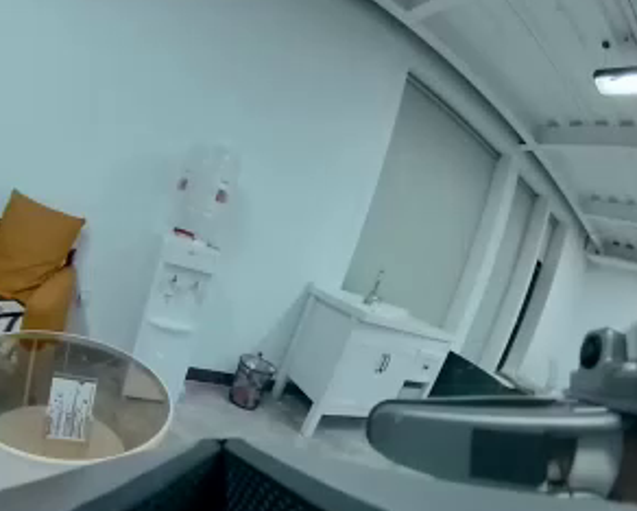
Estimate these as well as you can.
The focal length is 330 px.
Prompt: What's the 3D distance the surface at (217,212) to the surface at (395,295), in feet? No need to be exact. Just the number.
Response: 5

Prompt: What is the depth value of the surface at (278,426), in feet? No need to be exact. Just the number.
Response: 6

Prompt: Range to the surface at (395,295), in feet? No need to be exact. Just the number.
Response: 9

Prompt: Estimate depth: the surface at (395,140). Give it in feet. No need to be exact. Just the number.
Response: 8

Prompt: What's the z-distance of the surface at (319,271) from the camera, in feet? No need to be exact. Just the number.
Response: 7

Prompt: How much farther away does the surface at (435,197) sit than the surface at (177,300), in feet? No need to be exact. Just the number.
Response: 4

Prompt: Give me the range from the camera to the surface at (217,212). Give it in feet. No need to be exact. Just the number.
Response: 5

